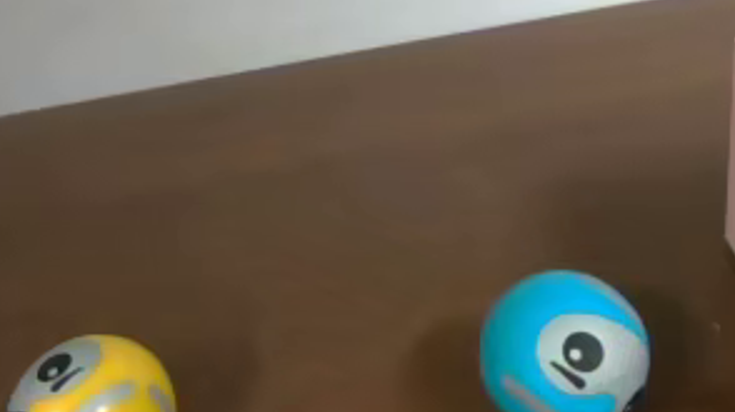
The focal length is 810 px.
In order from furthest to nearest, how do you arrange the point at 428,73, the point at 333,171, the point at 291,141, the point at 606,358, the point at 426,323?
the point at 428,73, the point at 291,141, the point at 333,171, the point at 426,323, the point at 606,358

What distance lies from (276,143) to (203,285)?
0.13 meters

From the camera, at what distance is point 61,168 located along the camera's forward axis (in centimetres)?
55.3

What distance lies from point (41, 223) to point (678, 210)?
0.36 metres

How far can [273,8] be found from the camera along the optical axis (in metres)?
0.60

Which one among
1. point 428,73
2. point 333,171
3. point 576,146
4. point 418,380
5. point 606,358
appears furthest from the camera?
point 428,73

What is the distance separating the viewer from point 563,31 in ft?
1.88

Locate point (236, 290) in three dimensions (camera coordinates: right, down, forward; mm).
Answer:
(-63, 41, 409)

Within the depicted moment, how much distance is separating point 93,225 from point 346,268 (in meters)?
0.17

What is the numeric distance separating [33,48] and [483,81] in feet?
1.09

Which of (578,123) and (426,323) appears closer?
(426,323)

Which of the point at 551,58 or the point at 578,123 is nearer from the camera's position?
the point at 578,123

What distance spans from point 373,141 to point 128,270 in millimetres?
159

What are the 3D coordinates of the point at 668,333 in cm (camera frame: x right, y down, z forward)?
(12.4, 5.2, 32.5)

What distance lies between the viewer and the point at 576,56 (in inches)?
21.27

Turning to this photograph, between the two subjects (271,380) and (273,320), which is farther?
(273,320)

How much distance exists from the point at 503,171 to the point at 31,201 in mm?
295

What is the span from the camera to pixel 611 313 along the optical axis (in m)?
0.27

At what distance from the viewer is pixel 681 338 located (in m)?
0.32

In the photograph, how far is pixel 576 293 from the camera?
27.3 centimetres

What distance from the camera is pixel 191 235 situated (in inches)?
17.99

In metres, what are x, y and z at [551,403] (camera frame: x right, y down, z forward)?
(0.060, 0.064, 0.263)

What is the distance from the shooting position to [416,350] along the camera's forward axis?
34.9 cm
